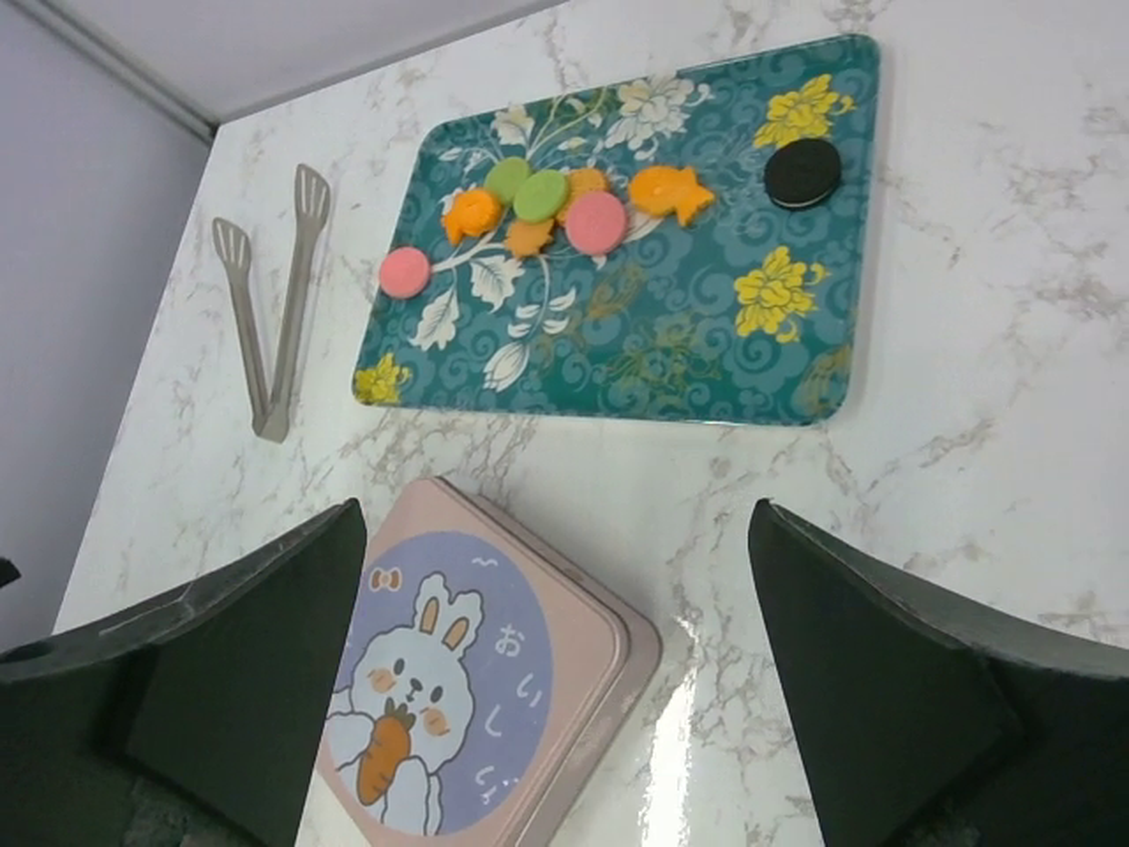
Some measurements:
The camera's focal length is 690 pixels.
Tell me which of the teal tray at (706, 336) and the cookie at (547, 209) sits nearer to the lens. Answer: teal tray
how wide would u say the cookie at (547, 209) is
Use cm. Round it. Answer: 4
